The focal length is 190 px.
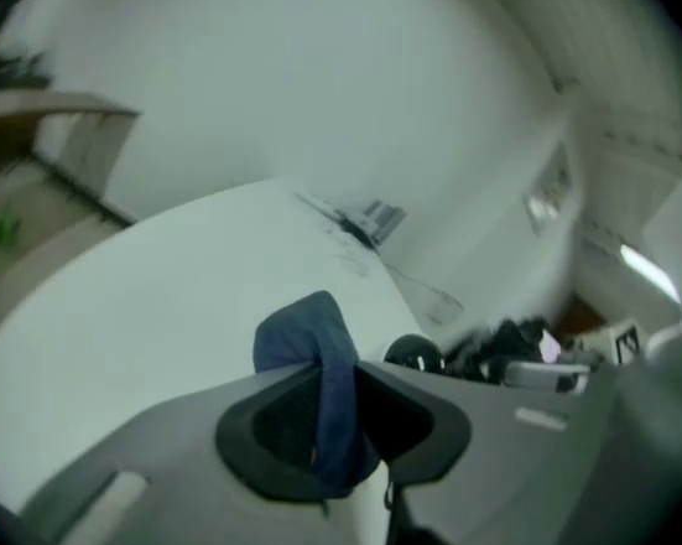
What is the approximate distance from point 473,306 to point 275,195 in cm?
153.1

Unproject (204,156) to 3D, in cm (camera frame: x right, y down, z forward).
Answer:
(-69.3, -60.2, 73.0)

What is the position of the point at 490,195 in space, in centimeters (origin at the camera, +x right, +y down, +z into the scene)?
(95.8, -48.7, 97.2)

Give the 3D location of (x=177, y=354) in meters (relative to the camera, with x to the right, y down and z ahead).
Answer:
(-0.134, 0.069, 0.115)

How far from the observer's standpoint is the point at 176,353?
11.5 centimetres

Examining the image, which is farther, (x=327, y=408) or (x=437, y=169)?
(x=437, y=169)

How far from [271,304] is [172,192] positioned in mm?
1114

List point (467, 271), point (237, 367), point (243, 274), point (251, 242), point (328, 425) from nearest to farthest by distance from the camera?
point (328, 425)
point (237, 367)
point (243, 274)
point (251, 242)
point (467, 271)

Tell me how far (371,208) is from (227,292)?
0.948 m

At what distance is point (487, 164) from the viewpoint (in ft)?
2.947

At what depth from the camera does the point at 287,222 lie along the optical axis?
47.8 centimetres

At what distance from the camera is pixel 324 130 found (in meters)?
0.783

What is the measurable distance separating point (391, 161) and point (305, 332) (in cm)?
104.5

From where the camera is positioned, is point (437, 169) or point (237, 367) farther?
point (437, 169)

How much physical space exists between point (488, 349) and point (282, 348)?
6.396 ft

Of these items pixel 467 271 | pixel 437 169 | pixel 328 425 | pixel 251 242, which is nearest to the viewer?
pixel 328 425

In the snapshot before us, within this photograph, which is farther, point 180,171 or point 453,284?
point 453,284

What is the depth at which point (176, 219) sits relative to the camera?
0.686 feet

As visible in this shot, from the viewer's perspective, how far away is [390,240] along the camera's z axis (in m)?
1.123

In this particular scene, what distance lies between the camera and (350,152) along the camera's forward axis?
85.5 centimetres

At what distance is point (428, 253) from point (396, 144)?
675 mm

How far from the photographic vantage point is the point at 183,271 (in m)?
0.171

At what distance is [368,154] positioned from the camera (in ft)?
2.839
